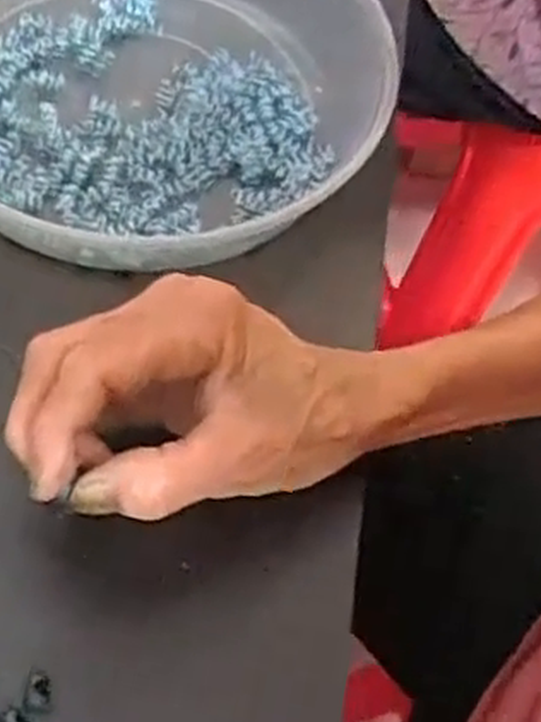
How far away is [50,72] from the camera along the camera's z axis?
45.2cm

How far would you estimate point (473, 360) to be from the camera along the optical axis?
0.362m

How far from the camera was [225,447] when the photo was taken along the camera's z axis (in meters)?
0.297

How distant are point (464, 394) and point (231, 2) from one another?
257 millimetres

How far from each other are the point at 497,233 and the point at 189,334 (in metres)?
0.841

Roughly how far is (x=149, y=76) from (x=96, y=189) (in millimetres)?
78

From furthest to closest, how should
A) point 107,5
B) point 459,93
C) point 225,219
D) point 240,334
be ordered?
1. point 459,93
2. point 107,5
3. point 225,219
4. point 240,334

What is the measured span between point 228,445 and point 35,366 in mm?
68

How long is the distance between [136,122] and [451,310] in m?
0.799

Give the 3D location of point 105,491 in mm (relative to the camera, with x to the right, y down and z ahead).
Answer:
(-51, 40, 290)

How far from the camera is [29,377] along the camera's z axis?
30.5cm

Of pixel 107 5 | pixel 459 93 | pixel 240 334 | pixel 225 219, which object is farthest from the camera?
pixel 459 93

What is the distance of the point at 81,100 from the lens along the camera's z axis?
1.460 ft

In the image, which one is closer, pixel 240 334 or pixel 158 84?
pixel 240 334

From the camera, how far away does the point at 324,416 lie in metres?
0.312

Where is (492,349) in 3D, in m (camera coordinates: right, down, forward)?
(0.082, -0.004, 0.365)

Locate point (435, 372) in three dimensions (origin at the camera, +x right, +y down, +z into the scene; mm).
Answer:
(59, 4, 351)

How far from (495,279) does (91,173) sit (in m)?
0.799

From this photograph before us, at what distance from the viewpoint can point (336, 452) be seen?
1.050 ft

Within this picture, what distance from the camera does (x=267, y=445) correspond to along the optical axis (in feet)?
0.983

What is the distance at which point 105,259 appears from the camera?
403 mm
